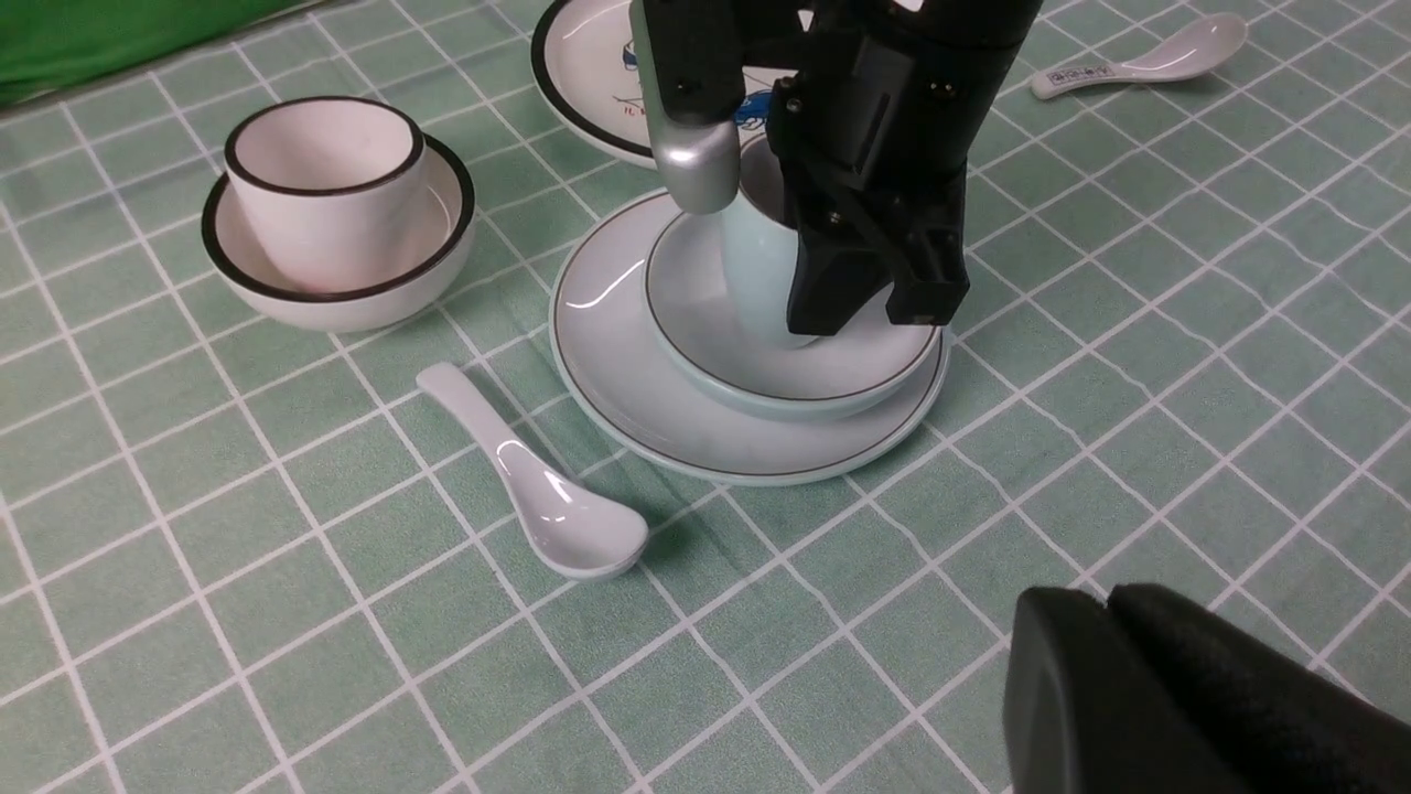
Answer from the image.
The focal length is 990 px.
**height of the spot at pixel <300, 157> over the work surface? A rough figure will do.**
~7 cm

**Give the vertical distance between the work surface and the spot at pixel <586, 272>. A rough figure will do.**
~2 cm

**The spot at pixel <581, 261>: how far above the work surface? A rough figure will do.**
~2 cm

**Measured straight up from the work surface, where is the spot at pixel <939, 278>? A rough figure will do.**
~13 cm

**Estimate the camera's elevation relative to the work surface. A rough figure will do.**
~36 cm

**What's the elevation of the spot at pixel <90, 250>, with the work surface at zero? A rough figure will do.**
~0 cm

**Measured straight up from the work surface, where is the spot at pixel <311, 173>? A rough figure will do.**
~6 cm

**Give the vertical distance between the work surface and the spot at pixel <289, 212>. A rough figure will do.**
~8 cm

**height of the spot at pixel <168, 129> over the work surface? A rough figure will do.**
~0 cm

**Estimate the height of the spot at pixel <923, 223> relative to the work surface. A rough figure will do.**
~13 cm

